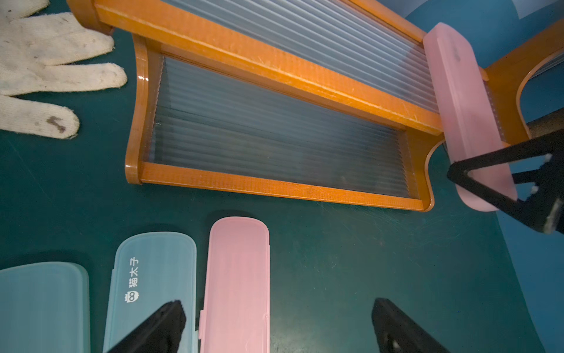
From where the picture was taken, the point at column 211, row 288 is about 21.3 cm away.
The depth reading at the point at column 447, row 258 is 40.7 cm.
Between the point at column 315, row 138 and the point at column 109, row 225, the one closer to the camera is the point at column 109, row 225.
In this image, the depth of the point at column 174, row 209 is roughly 23.0 cm.
